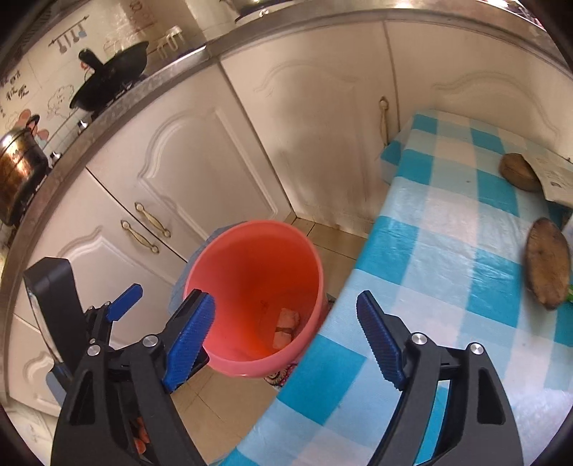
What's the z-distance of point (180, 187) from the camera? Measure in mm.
Roughly 494 mm
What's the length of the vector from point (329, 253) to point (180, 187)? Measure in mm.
Roughly 572 mm
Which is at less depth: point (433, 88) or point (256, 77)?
Point (433, 88)
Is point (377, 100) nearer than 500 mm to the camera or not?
Yes
